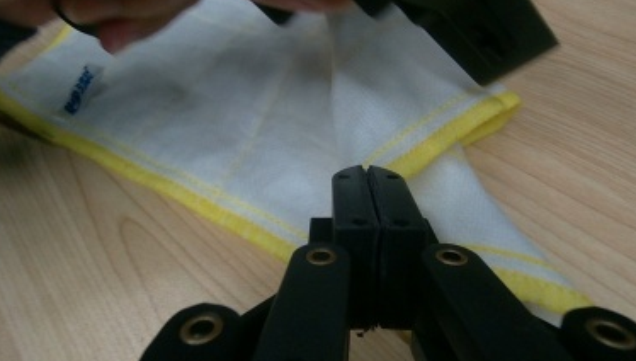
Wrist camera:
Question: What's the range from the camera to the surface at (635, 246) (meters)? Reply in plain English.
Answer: The surface at (635, 246) has a depth from the camera of 0.118 meters.

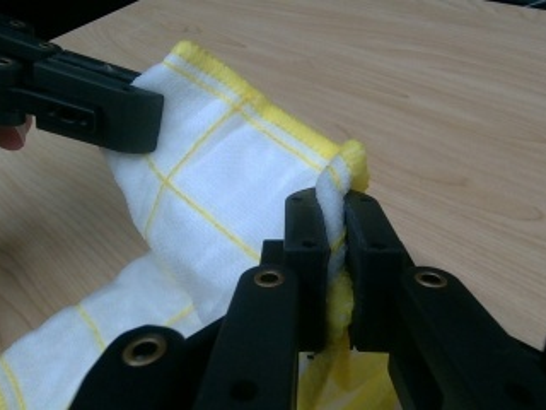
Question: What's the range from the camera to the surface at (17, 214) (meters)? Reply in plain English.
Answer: The surface at (17, 214) has a depth from the camera of 0.255 meters.

